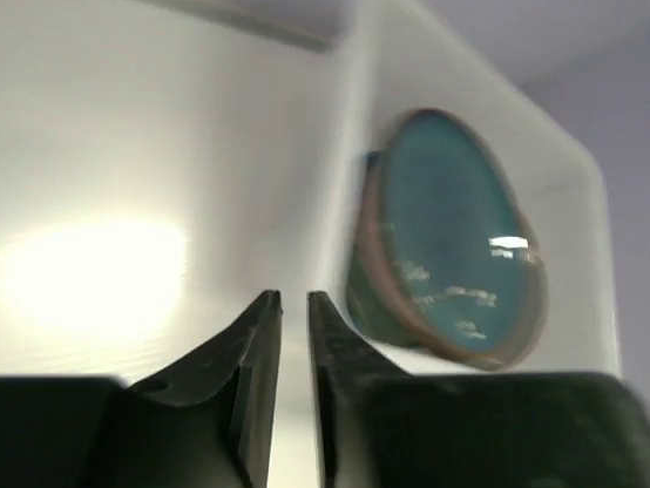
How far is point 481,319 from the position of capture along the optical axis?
1.297ft

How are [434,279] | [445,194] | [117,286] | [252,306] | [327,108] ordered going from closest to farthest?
1. [252,306]
2. [117,286]
3. [434,279]
4. [445,194]
5. [327,108]

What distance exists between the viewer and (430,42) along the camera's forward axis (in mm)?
426

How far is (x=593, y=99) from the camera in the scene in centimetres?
62.1

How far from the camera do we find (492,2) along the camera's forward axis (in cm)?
49.1

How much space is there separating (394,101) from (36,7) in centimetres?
32.5

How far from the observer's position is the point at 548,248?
55.2cm

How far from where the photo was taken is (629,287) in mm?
591

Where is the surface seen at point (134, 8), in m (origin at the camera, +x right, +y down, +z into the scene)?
(-0.159, -0.196, 0.375)

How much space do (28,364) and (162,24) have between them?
29.0cm

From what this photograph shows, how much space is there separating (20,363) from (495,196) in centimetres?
40.2

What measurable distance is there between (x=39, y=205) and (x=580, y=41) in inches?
25.30

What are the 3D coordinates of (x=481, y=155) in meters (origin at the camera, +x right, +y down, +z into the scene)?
(0.147, -0.083, 0.437)

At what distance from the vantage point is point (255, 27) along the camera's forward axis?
44.9cm

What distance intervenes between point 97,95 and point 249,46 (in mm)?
164

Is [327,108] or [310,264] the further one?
[327,108]

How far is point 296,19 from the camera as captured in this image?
458 millimetres

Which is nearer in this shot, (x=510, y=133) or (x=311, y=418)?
(x=311, y=418)

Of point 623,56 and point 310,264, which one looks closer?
point 310,264

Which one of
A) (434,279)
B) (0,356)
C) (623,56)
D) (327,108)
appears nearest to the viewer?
(0,356)

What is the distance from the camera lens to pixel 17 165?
0.292 m

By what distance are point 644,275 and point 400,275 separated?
1.365ft

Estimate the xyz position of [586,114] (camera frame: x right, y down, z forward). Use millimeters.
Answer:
(352, -175, 628)
